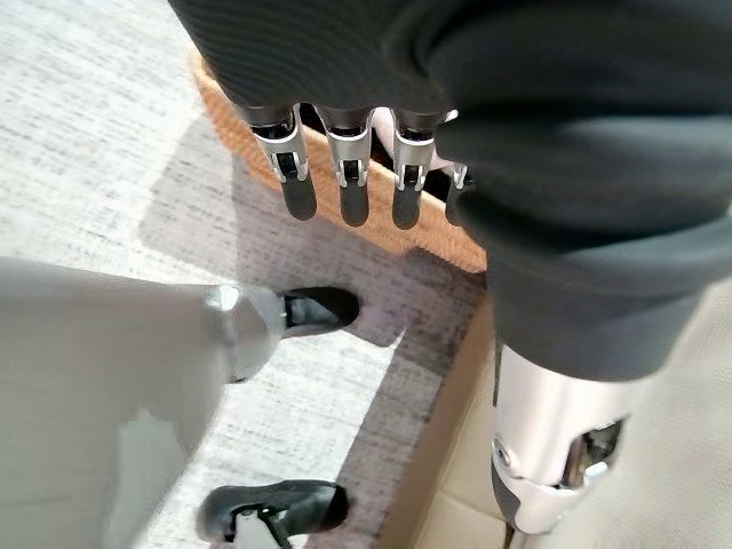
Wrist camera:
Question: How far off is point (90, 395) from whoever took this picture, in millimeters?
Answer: about 117 millimeters

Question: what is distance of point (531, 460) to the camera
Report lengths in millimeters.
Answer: about 74 millimeters

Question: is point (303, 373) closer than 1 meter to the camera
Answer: yes

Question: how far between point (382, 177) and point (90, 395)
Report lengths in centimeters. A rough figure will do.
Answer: about 28 centimeters

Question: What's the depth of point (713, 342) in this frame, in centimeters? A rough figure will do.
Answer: about 28 centimeters

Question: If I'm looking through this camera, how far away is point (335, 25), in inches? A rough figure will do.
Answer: about 2 inches

